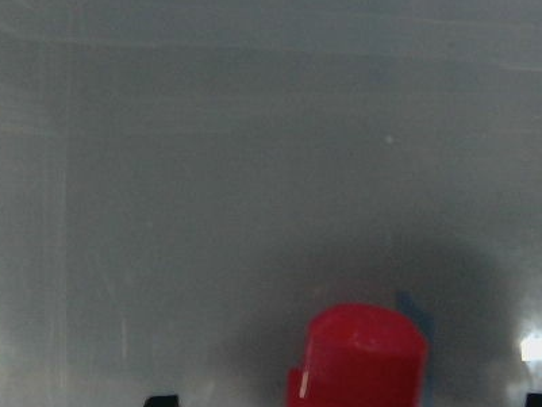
Comparing the point at x=172, y=169 and the point at x=393, y=363, the more distant object is the point at x=172, y=169.
The direct distance between the point at x=393, y=363 and the point at x=525, y=160 works out to 2.5 in.
The estimated depth of the point at x=2, y=58 from the camera is 6.1 in.
